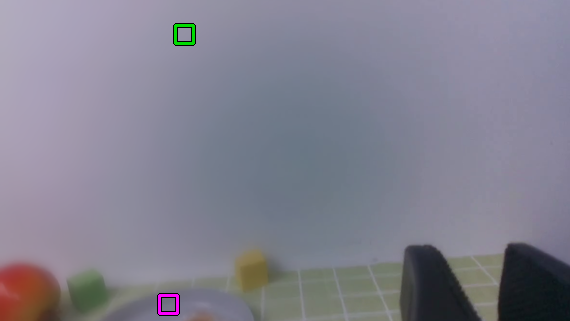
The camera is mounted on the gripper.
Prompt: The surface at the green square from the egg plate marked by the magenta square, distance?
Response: ~33 cm.

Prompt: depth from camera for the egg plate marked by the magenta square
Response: ~54 cm.

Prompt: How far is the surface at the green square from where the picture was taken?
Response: ~53 cm.

